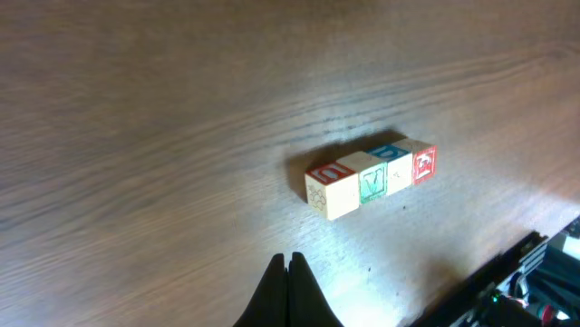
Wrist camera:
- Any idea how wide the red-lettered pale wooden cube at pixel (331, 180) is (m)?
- 0.043 meters or so.
